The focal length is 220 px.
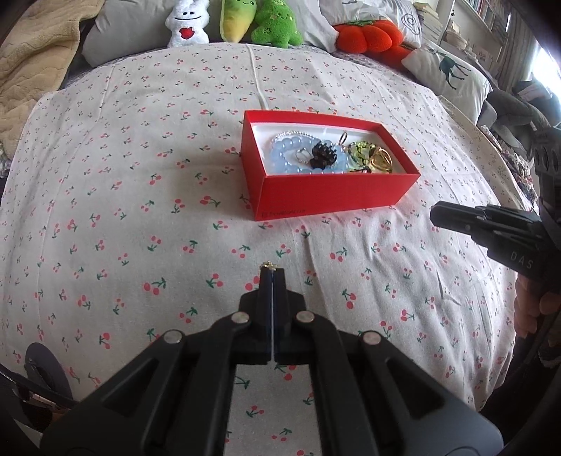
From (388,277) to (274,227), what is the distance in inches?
4.70

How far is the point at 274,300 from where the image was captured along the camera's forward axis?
9.0cm

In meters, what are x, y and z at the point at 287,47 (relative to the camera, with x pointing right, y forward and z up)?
(0.049, 0.490, 0.521)

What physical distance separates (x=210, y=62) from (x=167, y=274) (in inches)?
15.07

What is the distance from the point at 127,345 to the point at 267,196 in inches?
6.35

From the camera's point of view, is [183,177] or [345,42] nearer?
[183,177]

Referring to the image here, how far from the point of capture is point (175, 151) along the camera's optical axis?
0.717ft

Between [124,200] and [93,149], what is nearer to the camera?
[124,200]

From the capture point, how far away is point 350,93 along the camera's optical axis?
374 mm

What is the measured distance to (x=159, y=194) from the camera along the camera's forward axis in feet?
0.602

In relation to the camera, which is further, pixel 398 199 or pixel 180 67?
pixel 180 67

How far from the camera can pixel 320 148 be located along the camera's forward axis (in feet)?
0.602

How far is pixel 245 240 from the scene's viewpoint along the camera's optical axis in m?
0.176

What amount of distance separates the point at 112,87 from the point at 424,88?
0.829 metres

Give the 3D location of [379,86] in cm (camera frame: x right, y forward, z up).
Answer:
(27.4, 41.6, 34.1)

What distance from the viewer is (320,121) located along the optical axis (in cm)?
21.7

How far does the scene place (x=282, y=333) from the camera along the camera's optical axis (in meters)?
0.071

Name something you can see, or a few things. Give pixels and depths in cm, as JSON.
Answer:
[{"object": "red box", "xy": [315, 196], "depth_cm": 17.9}]
